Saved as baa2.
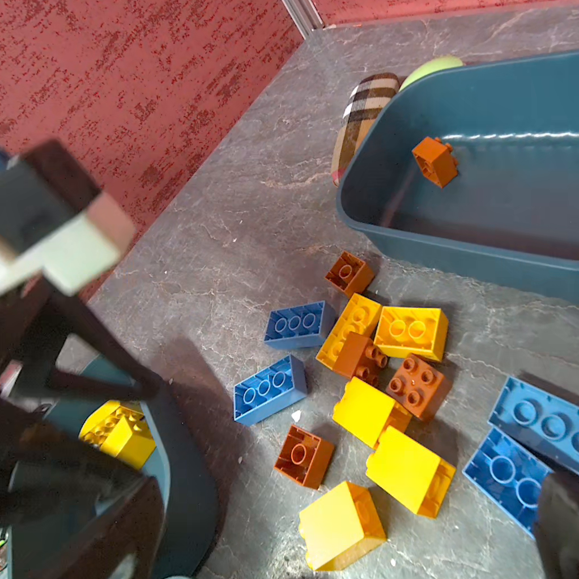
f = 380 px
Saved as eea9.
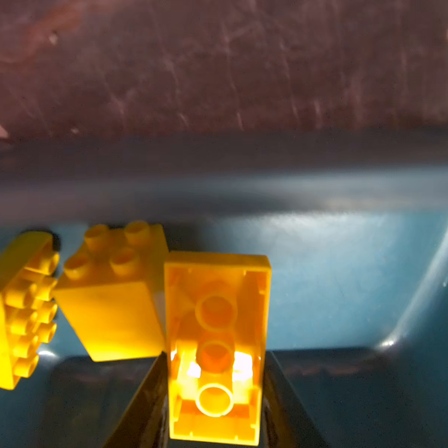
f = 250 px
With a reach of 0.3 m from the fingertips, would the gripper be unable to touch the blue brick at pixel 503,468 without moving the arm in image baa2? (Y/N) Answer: N
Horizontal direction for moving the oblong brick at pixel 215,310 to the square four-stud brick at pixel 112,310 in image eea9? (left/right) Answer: left
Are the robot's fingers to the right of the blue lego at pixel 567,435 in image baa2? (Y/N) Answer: N
